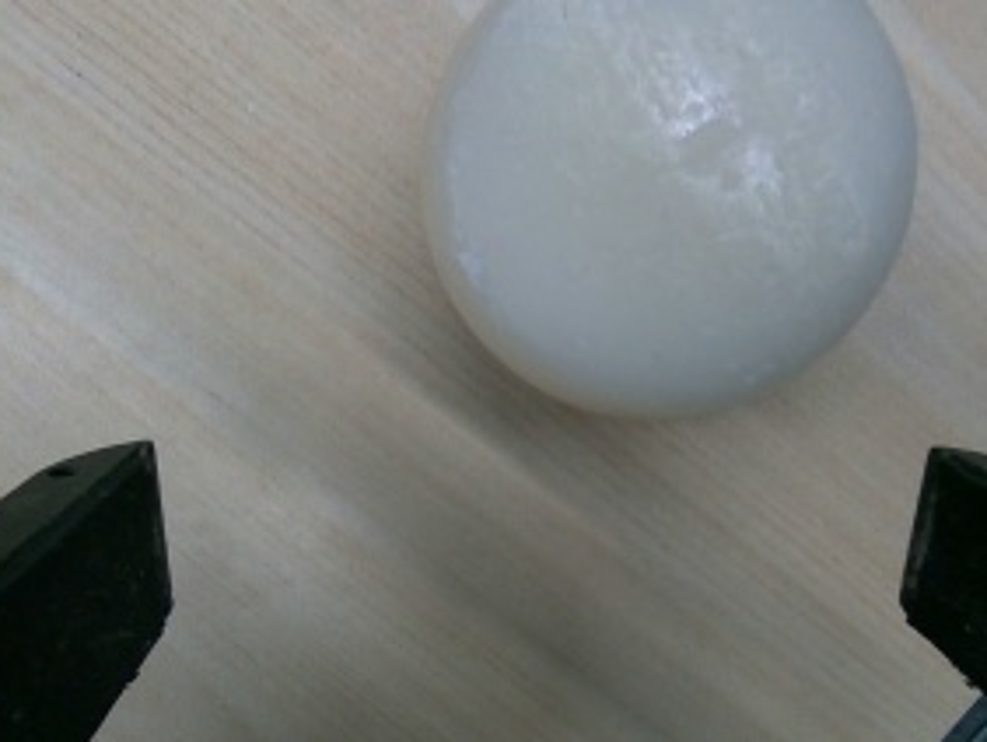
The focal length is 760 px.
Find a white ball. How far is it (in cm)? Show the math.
Pixel: (673, 194)
Endpoints: (428, 208), (911, 208)
Size in pixels = 911 - 428 = 483 px
Real size ~ 6.1 cm
Depth = focal length * real size / size in pixels = 760 * 6.1 / 483 = 9.6 cm
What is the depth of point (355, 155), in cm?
12.9
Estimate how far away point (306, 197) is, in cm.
13.0
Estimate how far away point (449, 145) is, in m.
0.094
